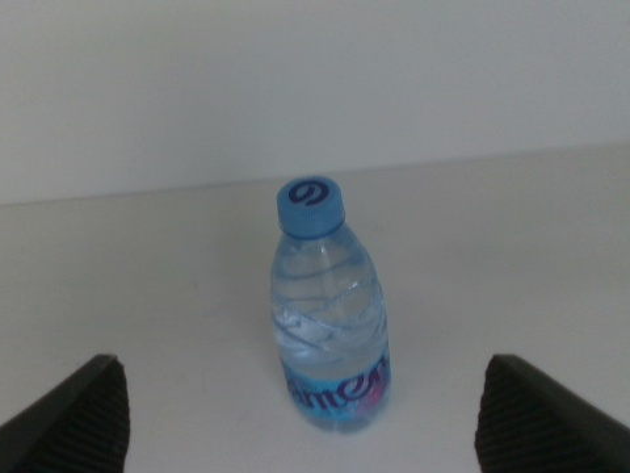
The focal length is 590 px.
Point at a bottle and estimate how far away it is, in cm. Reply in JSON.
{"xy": [332, 315], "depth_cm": 29.2}
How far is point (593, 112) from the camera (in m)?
0.510
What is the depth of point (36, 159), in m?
0.591
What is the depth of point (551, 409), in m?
0.092
